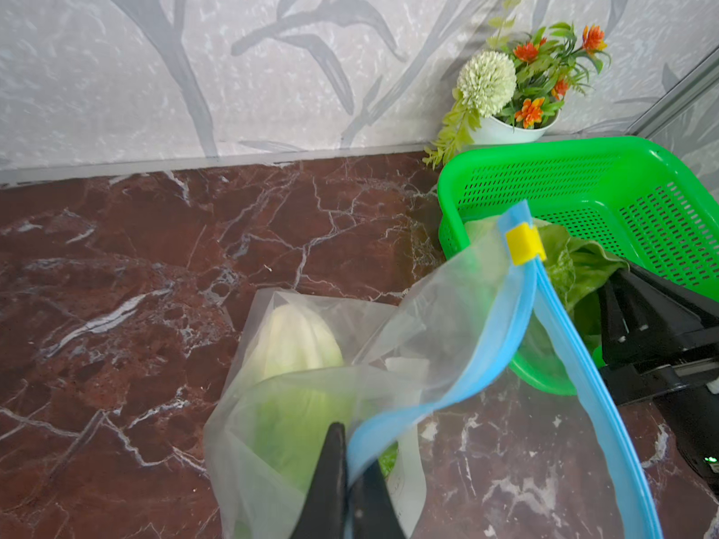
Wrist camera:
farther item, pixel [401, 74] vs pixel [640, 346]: Pixel [401, 74]
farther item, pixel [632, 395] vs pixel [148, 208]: Pixel [148, 208]
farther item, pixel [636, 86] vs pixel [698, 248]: Pixel [636, 86]
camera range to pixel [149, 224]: 0.37 m
